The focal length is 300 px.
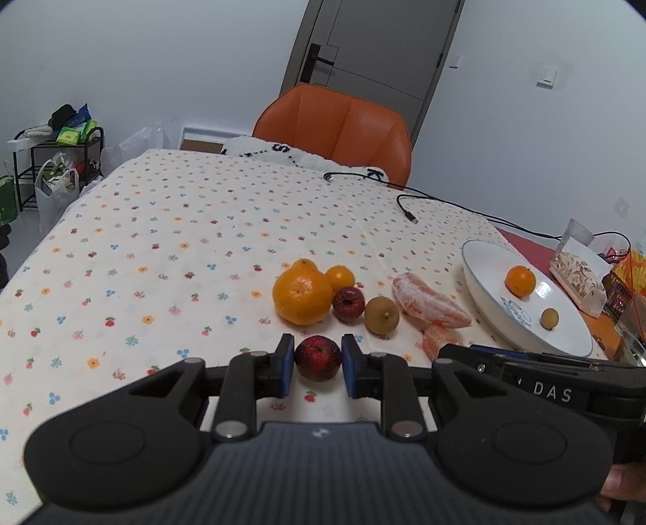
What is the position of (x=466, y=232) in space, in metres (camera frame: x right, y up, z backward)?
(0.263, 0.067, -0.493)

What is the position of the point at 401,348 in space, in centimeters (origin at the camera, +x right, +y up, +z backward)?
(6.0, -5.8, -21.2)

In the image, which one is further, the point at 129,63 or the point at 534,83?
the point at 129,63

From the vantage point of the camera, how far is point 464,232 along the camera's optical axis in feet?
1.616

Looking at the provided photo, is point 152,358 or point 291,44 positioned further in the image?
point 291,44

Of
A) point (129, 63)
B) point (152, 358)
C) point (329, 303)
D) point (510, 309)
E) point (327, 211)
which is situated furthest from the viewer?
point (129, 63)

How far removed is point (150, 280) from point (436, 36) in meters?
2.002

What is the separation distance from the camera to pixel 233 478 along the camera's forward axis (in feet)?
0.144

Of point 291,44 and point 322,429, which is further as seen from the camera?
point 291,44

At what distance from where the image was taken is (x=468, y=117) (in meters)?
1.272

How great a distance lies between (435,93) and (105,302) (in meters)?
1.952

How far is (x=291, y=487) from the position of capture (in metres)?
0.043

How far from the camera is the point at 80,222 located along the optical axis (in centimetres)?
21.5

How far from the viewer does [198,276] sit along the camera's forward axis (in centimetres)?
21.3

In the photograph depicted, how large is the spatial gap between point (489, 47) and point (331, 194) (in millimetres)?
1495

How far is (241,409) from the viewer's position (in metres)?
0.068

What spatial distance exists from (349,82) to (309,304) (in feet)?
5.490

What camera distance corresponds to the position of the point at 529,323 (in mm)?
289

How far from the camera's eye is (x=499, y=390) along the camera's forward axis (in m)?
0.071

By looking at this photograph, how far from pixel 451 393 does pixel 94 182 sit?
1.507 metres

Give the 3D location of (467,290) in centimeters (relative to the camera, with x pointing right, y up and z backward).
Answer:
(17.0, -2.4, -31.7)

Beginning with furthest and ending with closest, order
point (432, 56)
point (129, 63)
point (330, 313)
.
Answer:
point (432, 56) → point (129, 63) → point (330, 313)

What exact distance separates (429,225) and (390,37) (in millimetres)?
1530
